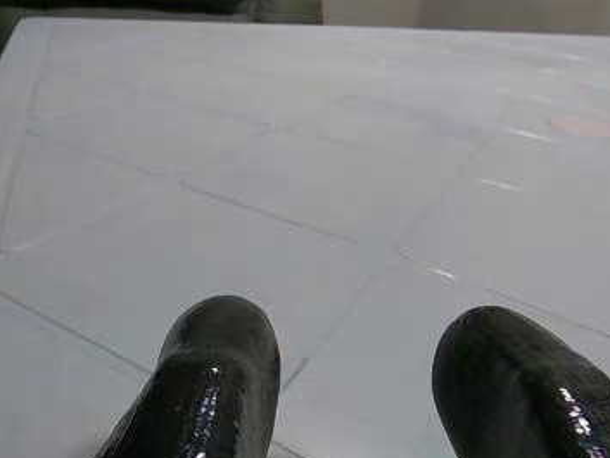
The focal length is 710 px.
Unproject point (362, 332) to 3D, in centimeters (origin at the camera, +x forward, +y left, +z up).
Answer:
(21.5, -1.8, -3.2)

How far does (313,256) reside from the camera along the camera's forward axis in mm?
263

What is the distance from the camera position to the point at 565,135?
460 millimetres

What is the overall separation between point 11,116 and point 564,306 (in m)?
0.318

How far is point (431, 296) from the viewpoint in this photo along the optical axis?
0.241 meters

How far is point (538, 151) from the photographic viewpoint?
0.421 meters

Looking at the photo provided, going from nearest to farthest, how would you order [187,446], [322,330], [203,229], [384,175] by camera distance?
[187,446]
[322,330]
[203,229]
[384,175]

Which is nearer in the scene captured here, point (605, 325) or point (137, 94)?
point (605, 325)

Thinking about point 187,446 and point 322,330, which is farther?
point 322,330

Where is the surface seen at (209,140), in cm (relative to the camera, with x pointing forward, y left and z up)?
(39.0, 5.2, 4.8)

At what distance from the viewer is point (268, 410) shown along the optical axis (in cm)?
8.9

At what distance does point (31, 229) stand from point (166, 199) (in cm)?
5.9

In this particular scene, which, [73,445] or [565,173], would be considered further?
[565,173]

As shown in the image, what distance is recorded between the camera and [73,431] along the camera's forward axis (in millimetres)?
165

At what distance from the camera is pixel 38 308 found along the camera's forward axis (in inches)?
8.44

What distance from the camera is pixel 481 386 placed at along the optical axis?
88 millimetres

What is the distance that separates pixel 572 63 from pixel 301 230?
20.80 inches

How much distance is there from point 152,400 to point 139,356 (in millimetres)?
130

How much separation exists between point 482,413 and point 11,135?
1.133 feet

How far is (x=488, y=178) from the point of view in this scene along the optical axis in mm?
366

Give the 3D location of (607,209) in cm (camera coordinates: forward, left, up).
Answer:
(33.5, -14.4, 0.9)

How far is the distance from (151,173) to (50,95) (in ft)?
0.543

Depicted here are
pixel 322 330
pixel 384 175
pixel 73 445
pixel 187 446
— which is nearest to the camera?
pixel 187 446
